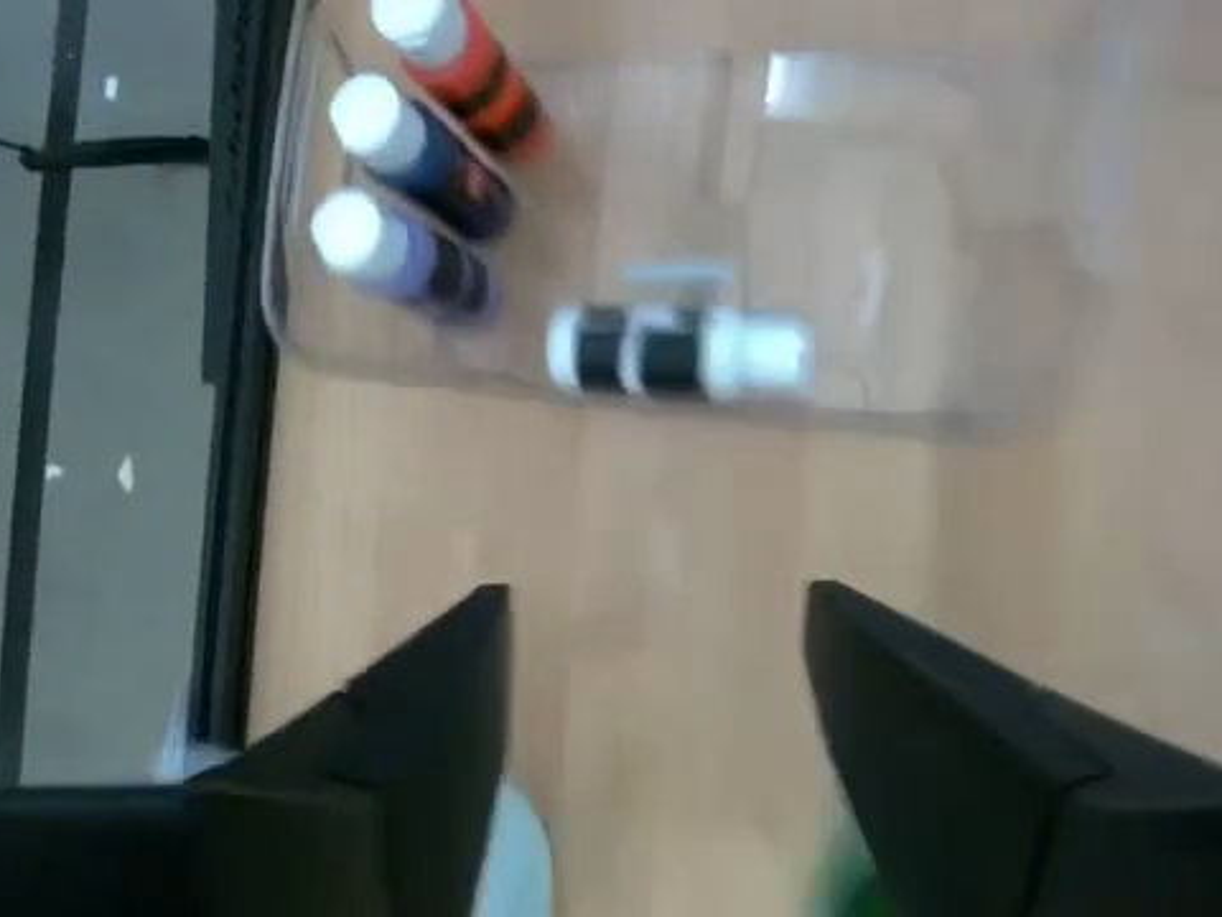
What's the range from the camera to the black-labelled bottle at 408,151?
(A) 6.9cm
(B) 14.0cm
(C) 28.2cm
(C)
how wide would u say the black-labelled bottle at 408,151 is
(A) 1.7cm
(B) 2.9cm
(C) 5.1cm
(B)
